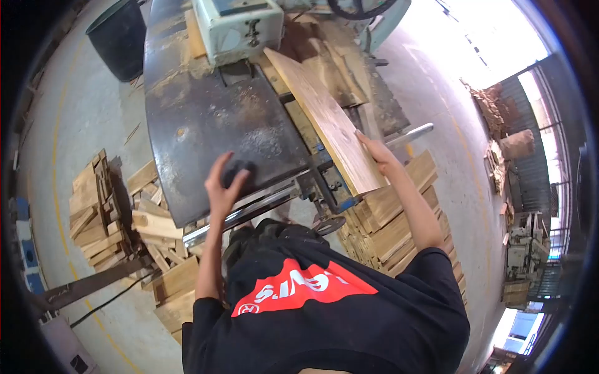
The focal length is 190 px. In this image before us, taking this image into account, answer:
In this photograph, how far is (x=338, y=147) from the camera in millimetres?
371

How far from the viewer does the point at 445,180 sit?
1.877 metres

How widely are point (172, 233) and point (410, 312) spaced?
1.373 metres

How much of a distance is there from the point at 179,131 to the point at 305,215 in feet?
3.589

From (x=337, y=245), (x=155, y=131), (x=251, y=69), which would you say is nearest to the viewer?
(x=155, y=131)

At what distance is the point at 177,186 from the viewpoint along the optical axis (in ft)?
1.611

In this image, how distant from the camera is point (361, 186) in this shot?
34.7 centimetres

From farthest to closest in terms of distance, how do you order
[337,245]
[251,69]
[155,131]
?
[337,245] → [251,69] → [155,131]

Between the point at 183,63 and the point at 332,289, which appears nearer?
the point at 332,289

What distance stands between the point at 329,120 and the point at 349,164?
128 millimetres

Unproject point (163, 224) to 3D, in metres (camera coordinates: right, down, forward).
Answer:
(-0.954, 0.235, 1.097)

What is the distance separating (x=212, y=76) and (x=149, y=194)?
3.640 ft

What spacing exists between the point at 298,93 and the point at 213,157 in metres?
0.311

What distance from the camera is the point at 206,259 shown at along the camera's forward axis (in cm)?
38.7

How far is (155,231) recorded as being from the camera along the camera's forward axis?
1.062m

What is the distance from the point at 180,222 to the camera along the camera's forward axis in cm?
48.2

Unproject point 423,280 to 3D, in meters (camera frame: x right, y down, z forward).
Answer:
(0.206, 0.147, 0.241)

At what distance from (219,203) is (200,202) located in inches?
5.19

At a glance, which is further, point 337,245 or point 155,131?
point 337,245

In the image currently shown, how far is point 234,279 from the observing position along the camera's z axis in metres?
0.373

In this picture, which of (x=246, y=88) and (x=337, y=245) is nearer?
(x=246, y=88)

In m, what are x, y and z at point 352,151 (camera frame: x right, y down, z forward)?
(0.122, -0.090, 0.415)

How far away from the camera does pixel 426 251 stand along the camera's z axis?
317mm
